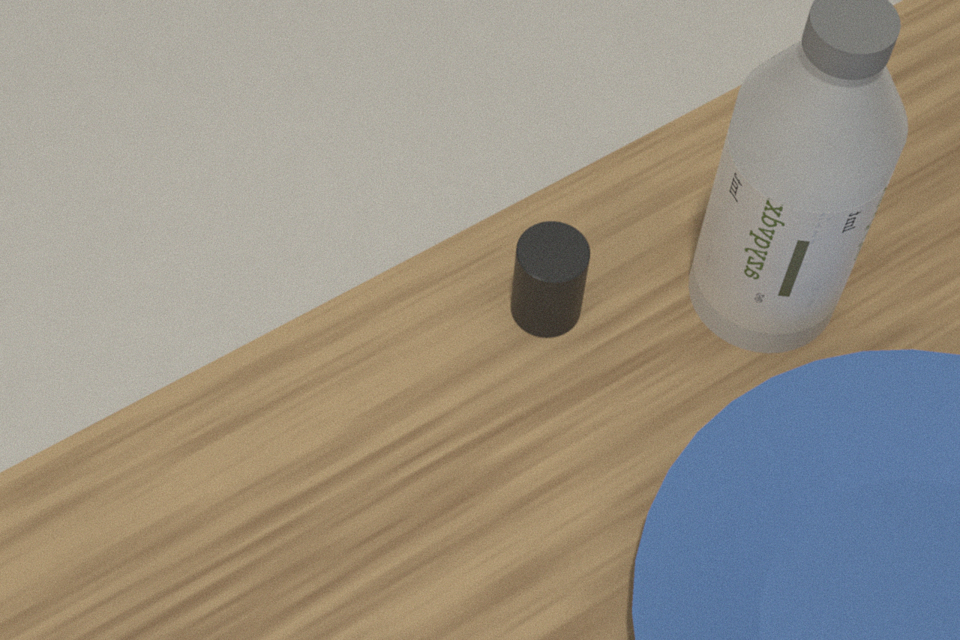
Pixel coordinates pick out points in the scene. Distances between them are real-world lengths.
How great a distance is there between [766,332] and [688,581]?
11.2cm

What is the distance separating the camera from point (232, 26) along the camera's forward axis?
0.734 m

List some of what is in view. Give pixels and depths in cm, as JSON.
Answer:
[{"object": "cylinder", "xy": [549, 279], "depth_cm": 61.6}]

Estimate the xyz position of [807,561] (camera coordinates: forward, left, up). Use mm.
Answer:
(599, -123, -91)

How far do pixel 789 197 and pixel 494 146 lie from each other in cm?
17.6

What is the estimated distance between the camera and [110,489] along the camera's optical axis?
60.9 centimetres

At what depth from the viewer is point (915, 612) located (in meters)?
0.590

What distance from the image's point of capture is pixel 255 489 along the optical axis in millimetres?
611

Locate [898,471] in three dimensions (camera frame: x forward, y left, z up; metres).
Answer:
(0.619, -0.162, -0.059)

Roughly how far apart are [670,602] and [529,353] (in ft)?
0.406

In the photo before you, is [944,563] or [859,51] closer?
[859,51]

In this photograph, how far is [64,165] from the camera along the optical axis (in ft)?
2.262

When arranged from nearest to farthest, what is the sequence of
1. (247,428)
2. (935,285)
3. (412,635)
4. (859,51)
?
(859,51) → (412,635) → (247,428) → (935,285)

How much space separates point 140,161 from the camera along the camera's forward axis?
2.270 feet

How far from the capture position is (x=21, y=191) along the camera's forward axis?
68.1 centimetres

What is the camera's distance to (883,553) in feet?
1.975

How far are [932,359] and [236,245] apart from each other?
11.30 inches

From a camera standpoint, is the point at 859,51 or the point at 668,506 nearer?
the point at 859,51
